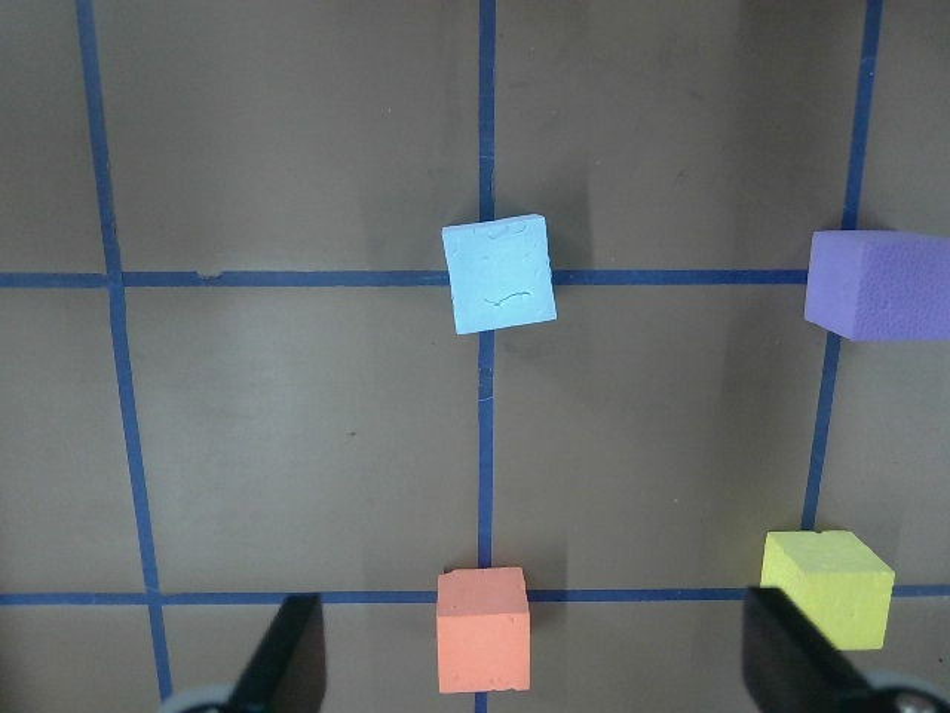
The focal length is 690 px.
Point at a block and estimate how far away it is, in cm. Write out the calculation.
Position in the image: (483, 620)
Endpoints: (438, 631), (529, 628)
Apparent size = √((529 − 438)² + (631 − 628)²) = 91 px
True size ≈ 6.0 cm
Distance = focal length × true size / apparent size = 690 × 6.0 / 91 = 45.5 cm
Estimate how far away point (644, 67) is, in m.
0.427
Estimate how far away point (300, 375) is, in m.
0.473
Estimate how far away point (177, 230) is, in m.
0.447
